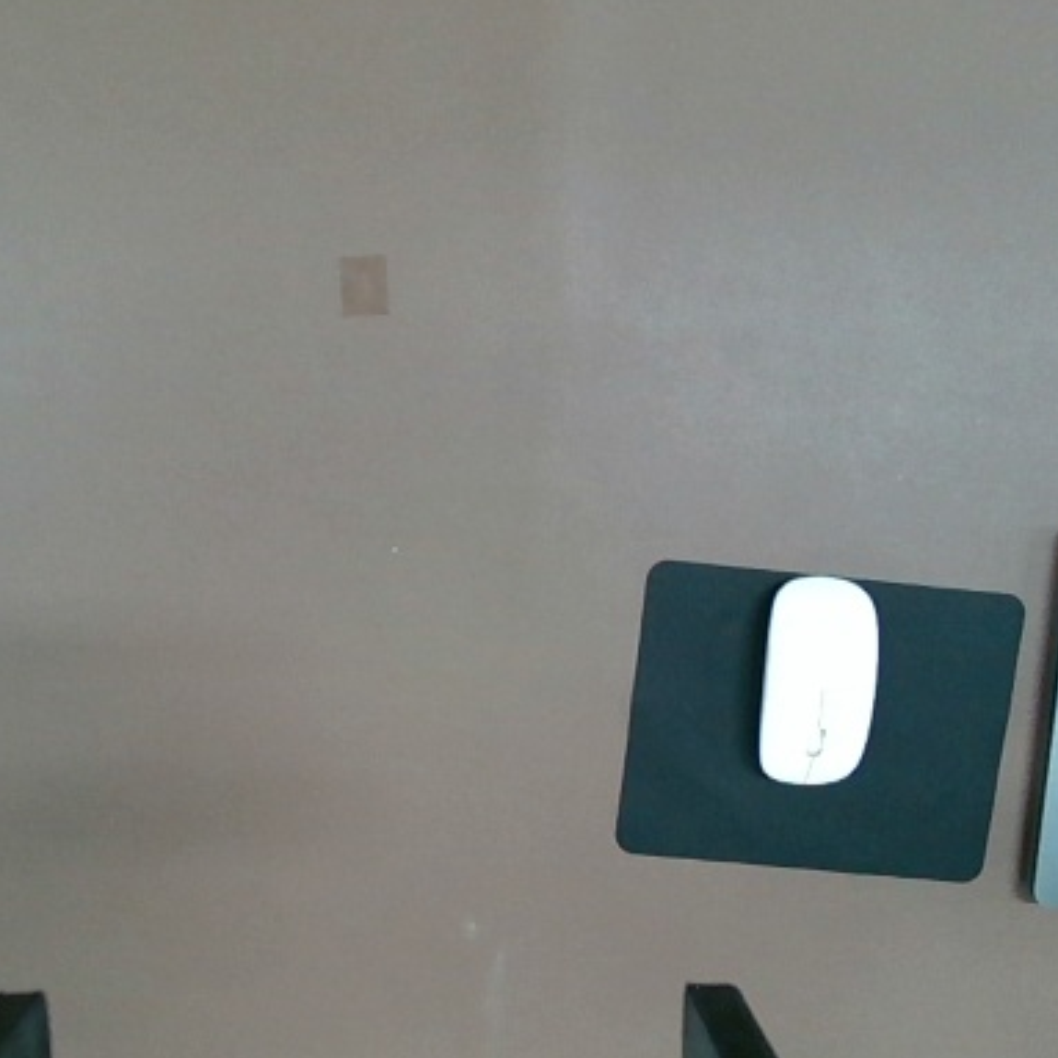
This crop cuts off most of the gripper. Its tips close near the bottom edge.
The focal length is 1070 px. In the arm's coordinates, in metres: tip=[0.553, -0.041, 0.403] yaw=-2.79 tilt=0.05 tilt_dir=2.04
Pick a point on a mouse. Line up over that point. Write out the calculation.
Mouse: at (821, 667)
Spot straight below the gripper: (416, 616)
Gap right in the image ~ 0.211 m
Gap up in the image ~ -0.028 m
Image right, in the arm's axes = (cos(yaw), sin(yaw)) = (cos(-2.79), sin(-2.79)) = (-0.939, -0.344)
Image up, in the arm's axes = (-sin(yaw), cos(yaw)) = (0.344, -0.939)
Move = gap right * image right + gap up * image up = 0.211 * (-0.939, -0.344) + (-0.028) * (0.344, -0.939) = (-0.208, -0.046) m
Target = tip + move = (0.553, -0.041) + (-0.208, -0.046) = (0.345, -0.087) m
Length of the move = sqrt((-0.208)**2 + (-0.046)**2) = 0.213 m
Lined up before moving (within 0.02 m)? 0.213 >= 0.02, so no
